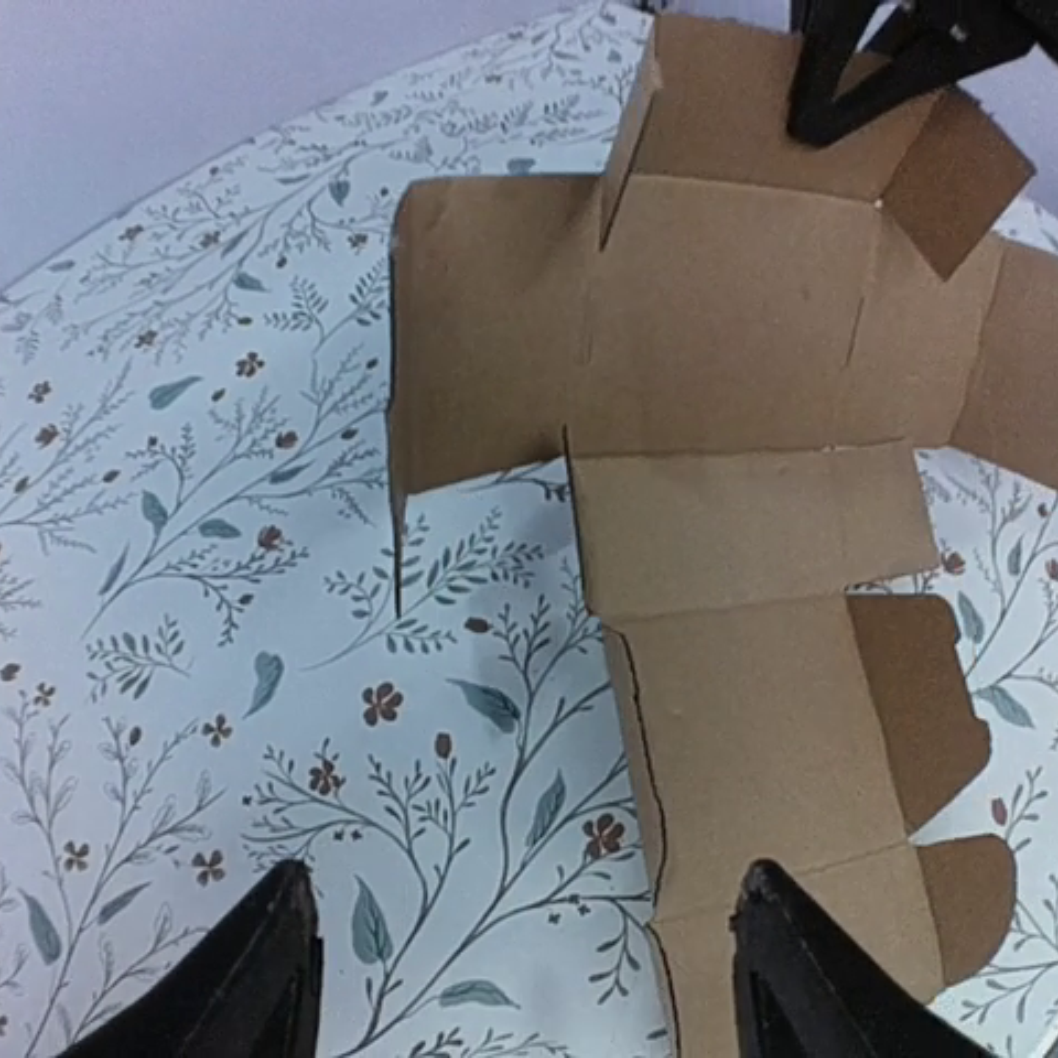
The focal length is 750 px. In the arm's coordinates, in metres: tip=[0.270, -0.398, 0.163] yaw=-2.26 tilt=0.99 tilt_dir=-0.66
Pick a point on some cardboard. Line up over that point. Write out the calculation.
Cardboard: pixel (735, 320)
Spot straight below the gripper: (548, 923)
Gap right in the picture ≈ 0.071 m
Gap up in the picture ≈ 0.186 m
Picture right, in the arm's axes = (cos(yaw), sin(yaw)) = (cos(-2.26), sin(-2.26)) = (-0.636, -0.772)
Picture up, in the arm's axes = (-sin(yaw), cos(yaw)) = (0.772, -0.636)
Move = gap right × picture right + gap up × picture up = 0.071 × (-0.636, -0.772) + 0.186 × (0.772, -0.636) = (0.098, -0.173) m
Target = tip + move = (0.270, -0.398) + (0.098, -0.173) = (0.368, -0.571) m
Distance to move = √(0.098² + (-0.173)²) = 0.199 m
Lined up before moving (within 0.02 m)? 0.199 ≥ 0.02, so no
